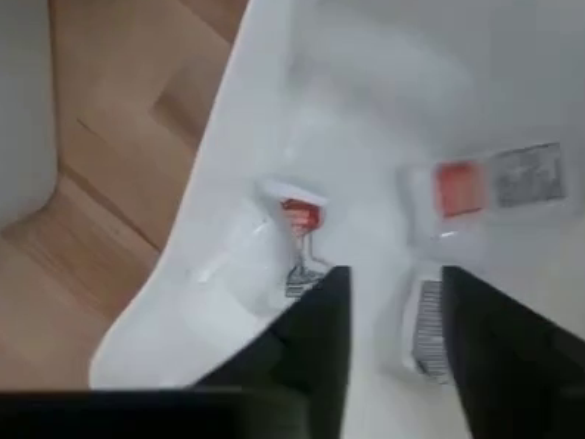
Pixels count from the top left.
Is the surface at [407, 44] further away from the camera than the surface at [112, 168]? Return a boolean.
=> False
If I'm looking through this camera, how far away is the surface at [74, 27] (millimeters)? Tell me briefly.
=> Approximately 199 millimeters.
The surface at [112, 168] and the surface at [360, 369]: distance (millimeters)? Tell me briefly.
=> Straight line: 137 millimeters.
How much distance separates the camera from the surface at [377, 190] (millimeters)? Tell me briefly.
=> The camera is 185 millimeters from the surface at [377, 190].
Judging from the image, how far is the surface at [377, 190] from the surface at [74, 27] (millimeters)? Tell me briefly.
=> The distance is about 138 millimeters.
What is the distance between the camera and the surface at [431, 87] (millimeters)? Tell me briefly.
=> Approximately 171 millimeters.
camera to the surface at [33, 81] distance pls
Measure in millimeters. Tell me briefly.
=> About 192 millimeters.
